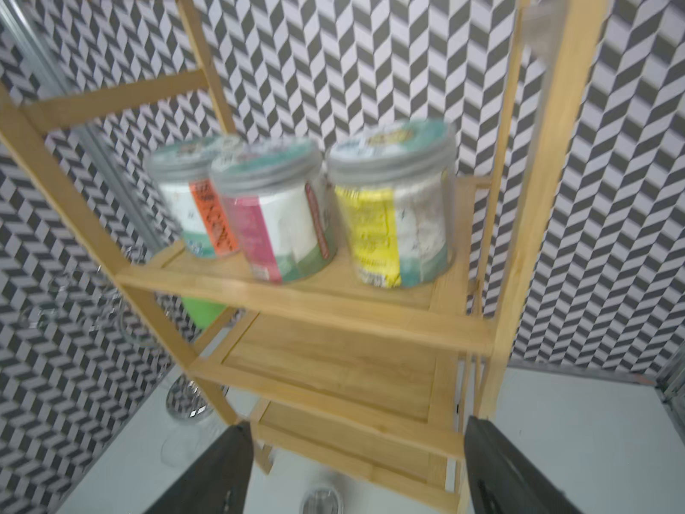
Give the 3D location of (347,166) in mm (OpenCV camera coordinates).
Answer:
(3, -49, 169)

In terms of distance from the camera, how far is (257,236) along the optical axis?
8.34 inches

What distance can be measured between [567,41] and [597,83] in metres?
0.411

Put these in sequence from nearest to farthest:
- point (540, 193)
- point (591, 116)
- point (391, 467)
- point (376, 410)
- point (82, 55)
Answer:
point (540, 193) → point (376, 410) → point (391, 467) → point (591, 116) → point (82, 55)

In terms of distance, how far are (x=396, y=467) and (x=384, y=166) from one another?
36.2 cm

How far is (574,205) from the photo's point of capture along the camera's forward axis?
0.461 meters

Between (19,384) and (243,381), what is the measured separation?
59.1cm

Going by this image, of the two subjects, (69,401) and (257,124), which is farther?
(69,401)

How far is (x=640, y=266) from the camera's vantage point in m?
0.483

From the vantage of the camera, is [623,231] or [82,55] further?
[82,55]

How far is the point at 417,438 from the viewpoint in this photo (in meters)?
0.252

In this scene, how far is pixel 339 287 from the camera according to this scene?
0.223m

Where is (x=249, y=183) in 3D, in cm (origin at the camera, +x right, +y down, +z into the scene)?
(-6.2, -4.6, 19.4)

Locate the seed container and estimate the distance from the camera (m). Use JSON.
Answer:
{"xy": [392, 209], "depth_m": 0.171}

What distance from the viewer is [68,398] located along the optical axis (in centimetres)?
62.9

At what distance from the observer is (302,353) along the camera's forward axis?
1.120 feet

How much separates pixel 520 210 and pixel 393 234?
0.072m

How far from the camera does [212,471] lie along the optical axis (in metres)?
0.067
